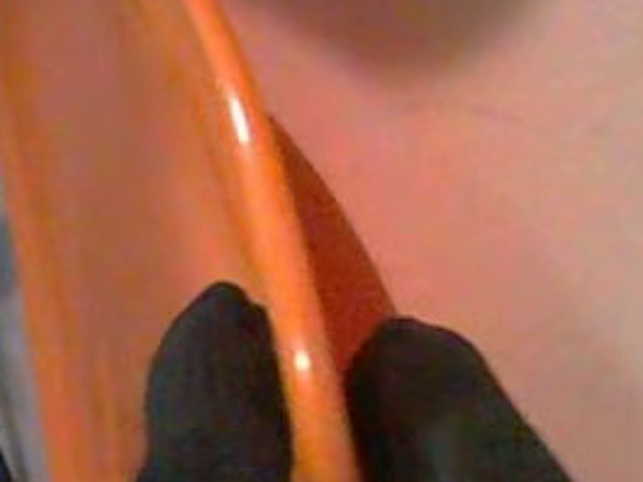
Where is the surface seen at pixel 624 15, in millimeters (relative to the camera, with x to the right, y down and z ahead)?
(26, -20, 90)

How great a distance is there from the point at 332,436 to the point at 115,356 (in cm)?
15.3

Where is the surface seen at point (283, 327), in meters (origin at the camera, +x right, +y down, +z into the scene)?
(-0.003, 0.008, 0.086)

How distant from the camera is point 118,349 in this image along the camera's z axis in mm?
222

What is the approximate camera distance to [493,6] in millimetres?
103

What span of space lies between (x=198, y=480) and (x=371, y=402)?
2.1 cm

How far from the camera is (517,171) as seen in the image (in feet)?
0.338

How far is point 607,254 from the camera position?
0.095 m

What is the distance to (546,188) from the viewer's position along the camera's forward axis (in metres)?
0.100

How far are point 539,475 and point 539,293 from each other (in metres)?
0.030

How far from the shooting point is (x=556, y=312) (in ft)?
0.331

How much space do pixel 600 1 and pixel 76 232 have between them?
164mm

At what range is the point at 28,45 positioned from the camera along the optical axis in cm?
22.0

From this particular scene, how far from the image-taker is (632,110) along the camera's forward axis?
0.298ft

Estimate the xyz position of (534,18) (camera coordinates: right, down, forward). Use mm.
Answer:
(20, -21, 99)

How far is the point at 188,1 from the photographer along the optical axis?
0.114m
